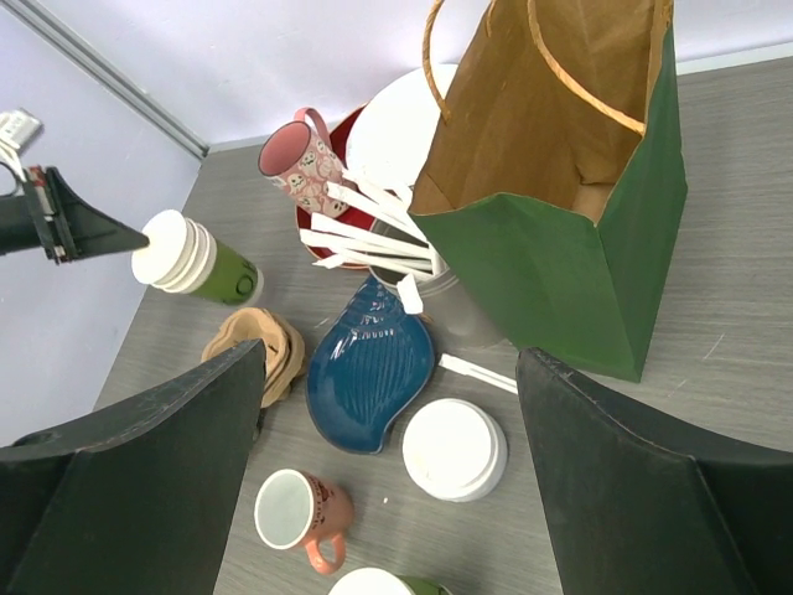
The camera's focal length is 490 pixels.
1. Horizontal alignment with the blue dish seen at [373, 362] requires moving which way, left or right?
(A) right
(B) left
(B) left
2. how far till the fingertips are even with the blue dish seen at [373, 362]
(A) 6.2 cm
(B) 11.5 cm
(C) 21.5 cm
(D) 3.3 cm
(C) 21.5 cm
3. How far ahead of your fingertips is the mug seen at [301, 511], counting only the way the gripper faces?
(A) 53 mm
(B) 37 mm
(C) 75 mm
(A) 53 mm
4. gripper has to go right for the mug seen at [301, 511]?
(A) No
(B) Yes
(A) No
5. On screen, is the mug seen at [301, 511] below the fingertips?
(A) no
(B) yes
(B) yes
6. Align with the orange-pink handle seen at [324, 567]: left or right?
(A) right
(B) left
(B) left
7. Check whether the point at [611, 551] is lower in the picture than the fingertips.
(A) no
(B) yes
(B) yes
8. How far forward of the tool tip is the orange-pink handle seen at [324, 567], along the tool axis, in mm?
8 mm
